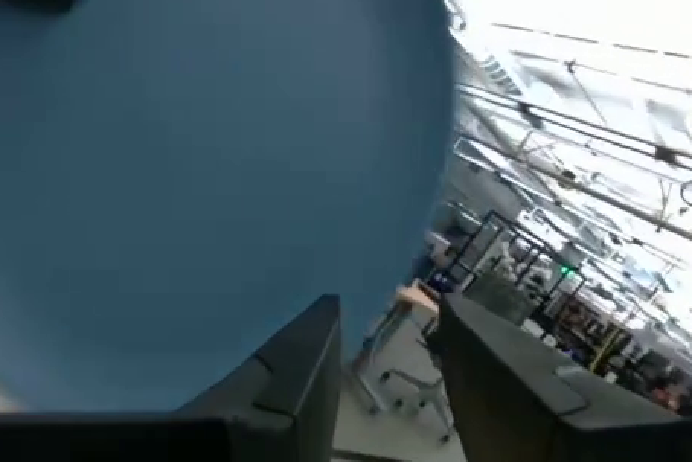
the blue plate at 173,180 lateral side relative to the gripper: left
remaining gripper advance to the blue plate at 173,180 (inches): 4.6
